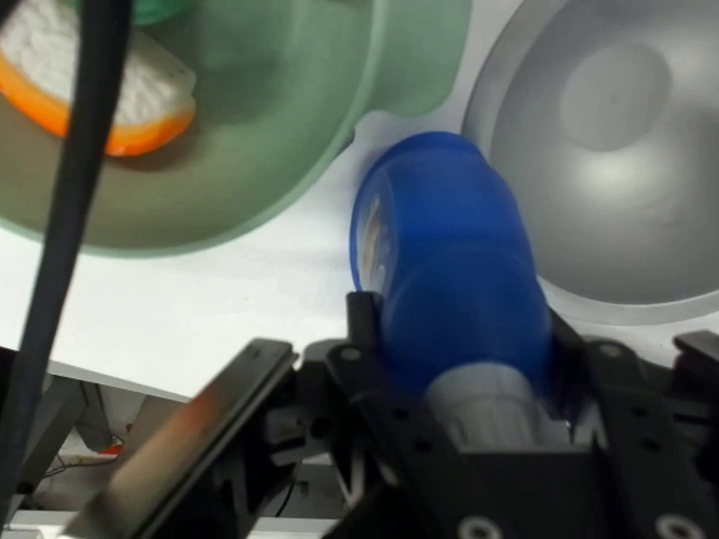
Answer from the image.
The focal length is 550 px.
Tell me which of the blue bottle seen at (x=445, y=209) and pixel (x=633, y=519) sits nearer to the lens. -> Pixel (x=633, y=519) is closer to the camera.
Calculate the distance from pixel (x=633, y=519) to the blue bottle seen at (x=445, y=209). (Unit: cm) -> Around 9.7 centimeters.
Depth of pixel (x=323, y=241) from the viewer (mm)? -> Its depth is about 222 millimeters.
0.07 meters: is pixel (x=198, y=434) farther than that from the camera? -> Yep.
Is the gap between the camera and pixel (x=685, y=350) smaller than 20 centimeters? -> Yep.
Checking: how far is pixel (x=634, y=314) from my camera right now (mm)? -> The camera is 231 millimeters from pixel (x=634, y=314).
